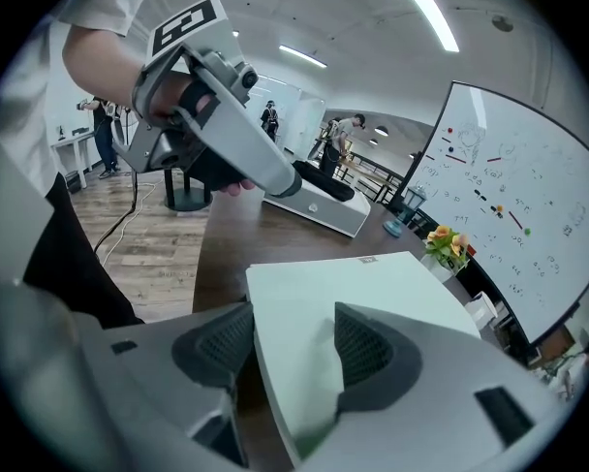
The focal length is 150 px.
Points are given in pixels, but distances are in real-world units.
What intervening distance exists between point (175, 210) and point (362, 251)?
65.39 inches

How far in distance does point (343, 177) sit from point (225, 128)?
4240 mm

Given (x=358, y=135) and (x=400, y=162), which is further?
(x=358, y=135)

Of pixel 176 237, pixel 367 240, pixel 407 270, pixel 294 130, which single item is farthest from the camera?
pixel 294 130

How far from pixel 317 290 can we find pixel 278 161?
0.353 feet

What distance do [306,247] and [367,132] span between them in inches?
205.28

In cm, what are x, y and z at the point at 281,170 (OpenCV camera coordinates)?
(-0.8, -4.1, 8.6)

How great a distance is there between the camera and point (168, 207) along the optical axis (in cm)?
121.8

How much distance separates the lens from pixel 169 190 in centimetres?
118.5

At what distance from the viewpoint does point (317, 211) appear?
327 millimetres

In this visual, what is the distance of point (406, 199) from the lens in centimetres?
41.1

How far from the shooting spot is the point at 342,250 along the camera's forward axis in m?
0.293

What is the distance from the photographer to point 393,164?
125.54 inches

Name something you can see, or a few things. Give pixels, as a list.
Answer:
- folder (353,288)

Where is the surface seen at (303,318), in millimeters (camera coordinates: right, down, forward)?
(7, 63, 104)

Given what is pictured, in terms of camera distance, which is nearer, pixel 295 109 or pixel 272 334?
pixel 272 334

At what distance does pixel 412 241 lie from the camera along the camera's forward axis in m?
0.489

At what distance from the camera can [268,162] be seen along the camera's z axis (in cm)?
8.2
